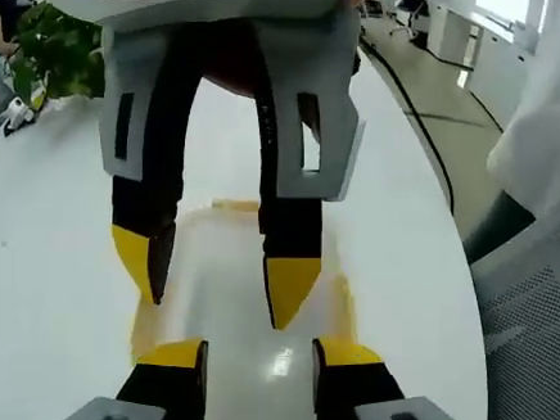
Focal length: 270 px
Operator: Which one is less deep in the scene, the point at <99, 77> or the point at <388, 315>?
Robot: point at <388, 315>
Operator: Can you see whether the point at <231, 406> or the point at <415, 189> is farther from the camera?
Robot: point at <415, 189>
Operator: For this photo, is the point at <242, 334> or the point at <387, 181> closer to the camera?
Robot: point at <242, 334>
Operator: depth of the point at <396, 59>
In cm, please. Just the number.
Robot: 248
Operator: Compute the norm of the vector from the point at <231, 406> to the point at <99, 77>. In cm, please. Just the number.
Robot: 56
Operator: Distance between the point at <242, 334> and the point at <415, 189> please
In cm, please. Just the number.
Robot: 24
